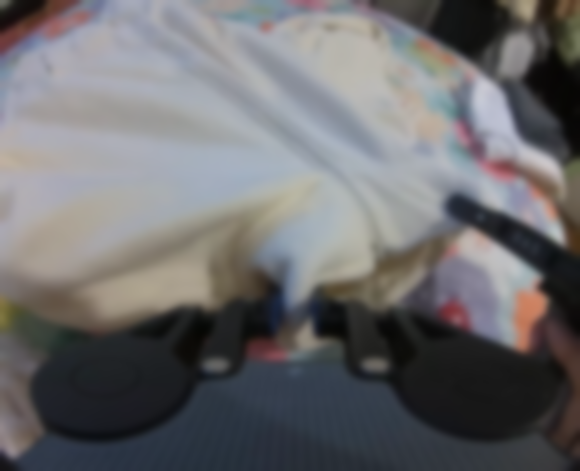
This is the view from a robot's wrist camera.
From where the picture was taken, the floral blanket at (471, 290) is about 25.3 centimeters away.
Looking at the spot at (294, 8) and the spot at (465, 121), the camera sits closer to the spot at (465, 121).
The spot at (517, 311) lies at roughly 25.4 centimeters from the camera.
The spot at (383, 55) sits 41.5 centimeters from the camera.
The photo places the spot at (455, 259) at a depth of 26.8 centimeters.
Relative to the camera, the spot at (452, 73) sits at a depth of 58.2 centimeters.
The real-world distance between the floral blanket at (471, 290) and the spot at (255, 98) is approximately 30.7 centimeters.
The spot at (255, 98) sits 22.6 centimeters from the camera.
